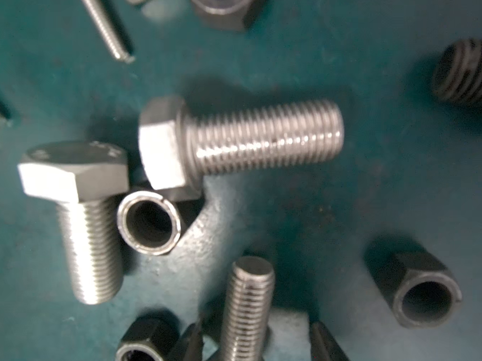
(1) In the camera on the hand, the silver hex bolt at (251, 286) is how much up or down from the gripper center line?
A. up by 3 centimetres B. down by 3 centimetres
Solution: A. up by 3 centimetres
